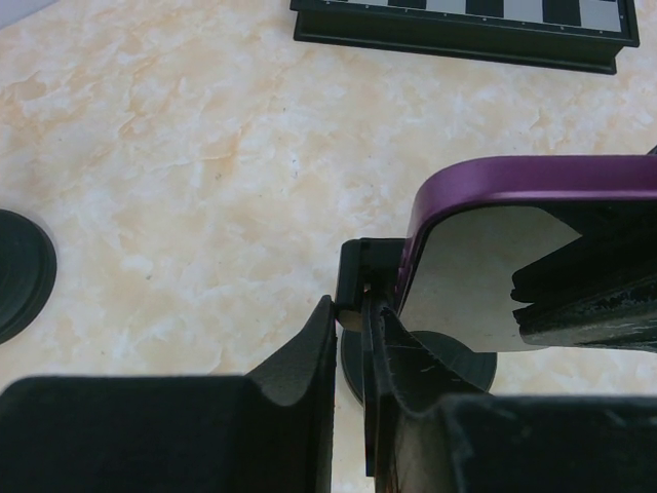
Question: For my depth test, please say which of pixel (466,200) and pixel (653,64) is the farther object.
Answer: pixel (653,64)

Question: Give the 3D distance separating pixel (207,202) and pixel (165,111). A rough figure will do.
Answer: approx. 10 centimetres

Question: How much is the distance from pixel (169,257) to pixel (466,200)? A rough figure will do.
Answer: approx. 33 centimetres

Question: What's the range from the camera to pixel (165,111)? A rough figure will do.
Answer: approx. 41 centimetres

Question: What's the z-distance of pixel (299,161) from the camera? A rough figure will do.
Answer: approx. 39 centimetres

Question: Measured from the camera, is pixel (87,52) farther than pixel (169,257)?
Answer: yes

